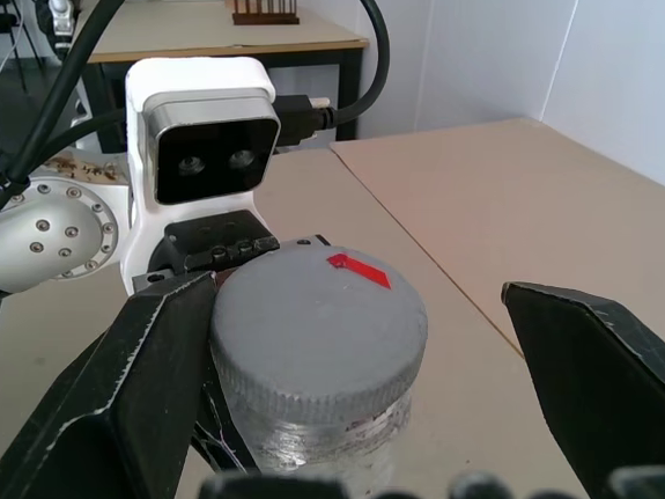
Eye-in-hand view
1. What's the z-distance of point [626, 318] from the camera, in centimetres?
Around 7.2 cm.
2. Guess how far point [368, 324] is from the lens. Report lengths in centimetres.
Around 9.4 cm.
3. Which is closer to the camera if you compare point [10, 235] and point [214, 354]?
Point [214, 354].
4. Point [423, 327] is how far from the camera, in centimetres?
Around 9.6 cm.
